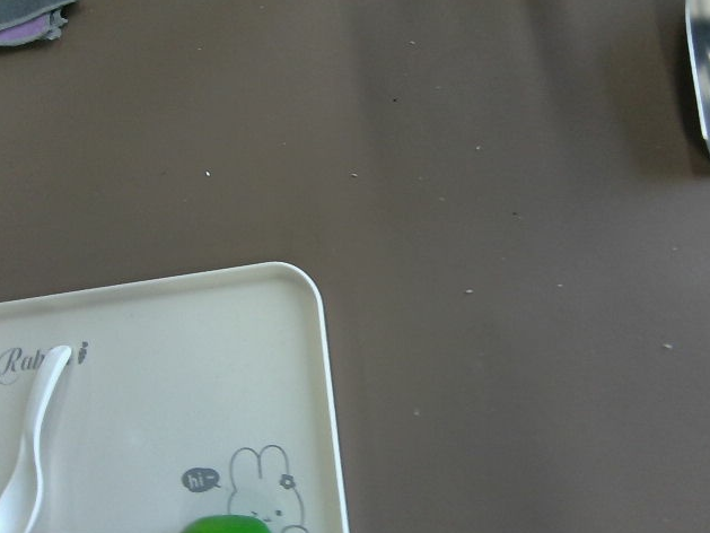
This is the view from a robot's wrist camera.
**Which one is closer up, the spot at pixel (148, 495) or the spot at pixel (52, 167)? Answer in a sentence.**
It's the spot at pixel (148, 495).

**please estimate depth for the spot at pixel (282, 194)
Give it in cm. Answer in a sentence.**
It's 37.7 cm away.

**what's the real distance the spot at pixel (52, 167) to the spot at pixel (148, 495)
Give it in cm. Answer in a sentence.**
It's about 27.0 cm.

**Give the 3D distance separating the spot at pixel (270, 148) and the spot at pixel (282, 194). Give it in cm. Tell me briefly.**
Best guess: 3.7 cm.

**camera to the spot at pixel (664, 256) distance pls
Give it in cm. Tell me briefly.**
Roughly 31.1 cm.

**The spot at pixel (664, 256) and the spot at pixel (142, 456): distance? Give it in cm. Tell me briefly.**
37.1 cm

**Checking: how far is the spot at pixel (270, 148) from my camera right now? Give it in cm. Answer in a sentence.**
The camera is 38.4 cm from the spot at pixel (270, 148).

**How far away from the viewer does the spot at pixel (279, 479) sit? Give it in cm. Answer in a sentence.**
It's roughly 34.7 cm from the lens.

